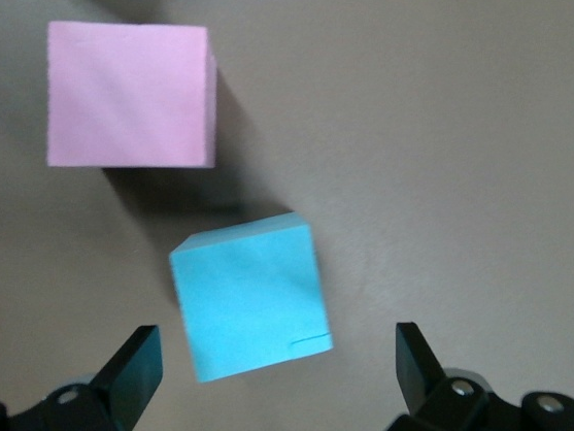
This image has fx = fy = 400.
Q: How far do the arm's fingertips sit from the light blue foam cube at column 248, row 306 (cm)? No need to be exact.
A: Close to 2 centimeters.
